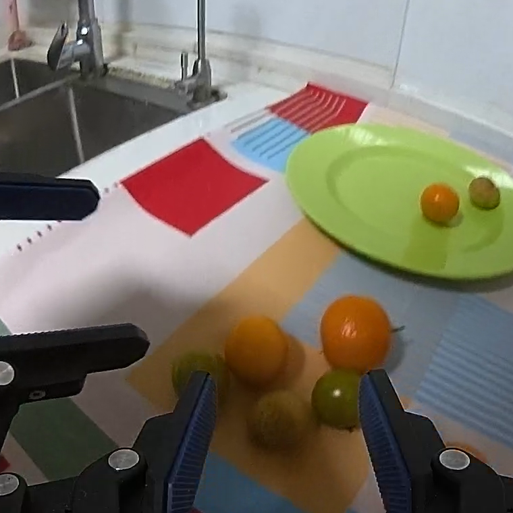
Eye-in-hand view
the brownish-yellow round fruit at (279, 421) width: 2.8 centimetres
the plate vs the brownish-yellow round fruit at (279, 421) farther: the plate
